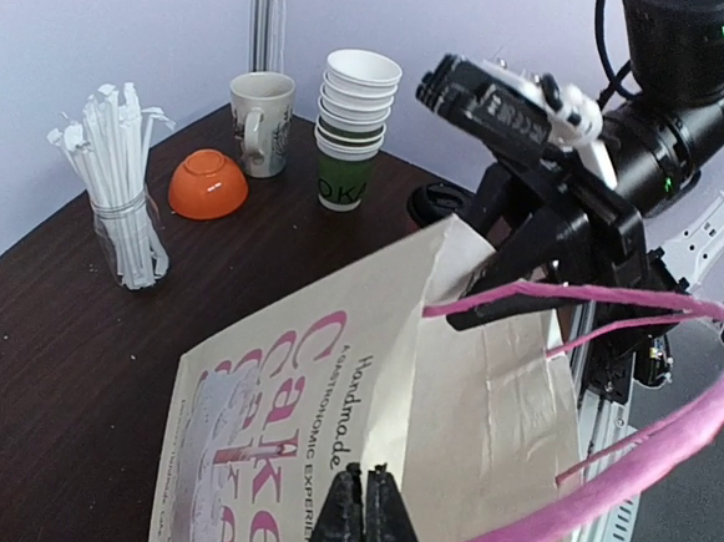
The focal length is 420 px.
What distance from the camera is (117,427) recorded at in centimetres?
33.8

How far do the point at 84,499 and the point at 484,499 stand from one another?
13.42 inches

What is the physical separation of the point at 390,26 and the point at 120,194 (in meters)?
0.501

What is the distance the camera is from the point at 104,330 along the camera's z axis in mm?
402

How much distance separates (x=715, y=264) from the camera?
21.25 inches

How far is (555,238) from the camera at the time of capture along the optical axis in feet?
0.564

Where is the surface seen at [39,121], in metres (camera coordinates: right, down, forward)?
(-0.430, -0.200, 0.421)

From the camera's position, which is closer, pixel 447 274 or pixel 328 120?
pixel 447 274

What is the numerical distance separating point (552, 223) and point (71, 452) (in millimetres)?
435

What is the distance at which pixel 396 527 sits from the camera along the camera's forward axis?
0.066m

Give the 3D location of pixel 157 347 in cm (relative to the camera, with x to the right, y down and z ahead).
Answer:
(-21.6, 8.0, 40.3)

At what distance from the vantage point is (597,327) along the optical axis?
19.86 inches

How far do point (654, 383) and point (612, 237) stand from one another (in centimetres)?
44.6

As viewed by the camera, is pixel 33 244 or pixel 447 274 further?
pixel 33 244

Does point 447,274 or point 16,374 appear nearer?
point 447,274

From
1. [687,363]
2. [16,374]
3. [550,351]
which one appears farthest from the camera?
[687,363]

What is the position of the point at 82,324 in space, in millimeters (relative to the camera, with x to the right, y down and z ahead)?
(-316, 60, 400)

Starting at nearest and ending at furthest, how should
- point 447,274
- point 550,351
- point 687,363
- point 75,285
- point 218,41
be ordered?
point 447,274 < point 550,351 < point 75,285 < point 687,363 < point 218,41

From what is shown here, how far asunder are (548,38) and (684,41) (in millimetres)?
471

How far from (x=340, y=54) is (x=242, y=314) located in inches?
12.64

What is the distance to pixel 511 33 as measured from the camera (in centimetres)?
52.2

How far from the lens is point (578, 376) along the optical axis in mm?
456

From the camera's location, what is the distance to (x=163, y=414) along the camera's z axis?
35.8 cm
